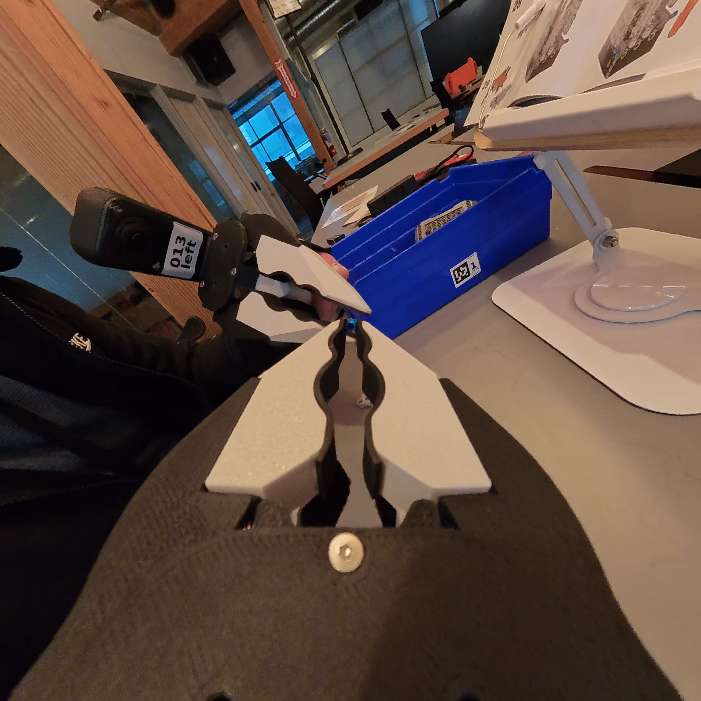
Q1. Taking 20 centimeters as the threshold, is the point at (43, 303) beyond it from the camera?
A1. Yes

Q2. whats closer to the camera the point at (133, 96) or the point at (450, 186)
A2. The point at (450, 186) is closer to the camera.

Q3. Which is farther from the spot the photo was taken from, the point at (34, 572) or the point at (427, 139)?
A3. That would be the point at (427, 139).

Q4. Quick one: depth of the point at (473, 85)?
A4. 387.2 centimeters, roughly.

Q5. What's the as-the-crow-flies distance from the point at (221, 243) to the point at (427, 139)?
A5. I'd say 172.8 centimeters.

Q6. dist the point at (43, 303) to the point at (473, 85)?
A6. About 532.0 centimeters.

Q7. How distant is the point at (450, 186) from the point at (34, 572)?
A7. About 67.0 centimeters, straight-line.

